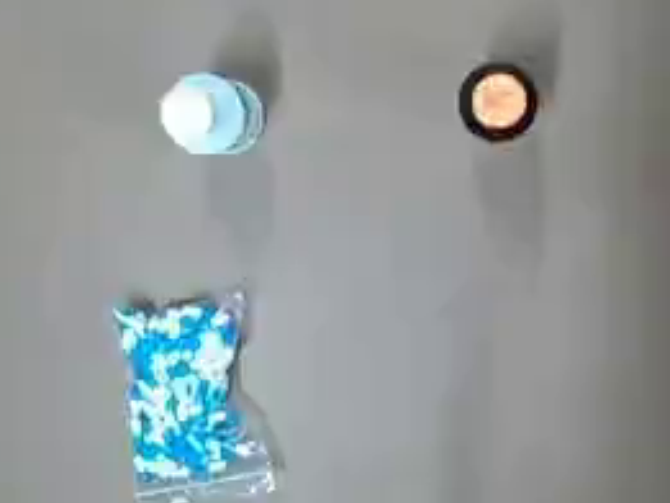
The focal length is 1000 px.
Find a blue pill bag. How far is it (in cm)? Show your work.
Position in the image: (193, 429)
Endpoints: (184, 300), (208, 499)
Size in the image = √((208 - 184)² + (499 - 300)²) = 200 px
Actual size ≈ 13.6 cm
Depth = focal length · actual size / size in the image = 1000 · 13.6 / 200 = 68.0 cm
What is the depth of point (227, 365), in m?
0.651
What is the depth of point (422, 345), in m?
0.652
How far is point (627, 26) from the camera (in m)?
0.616
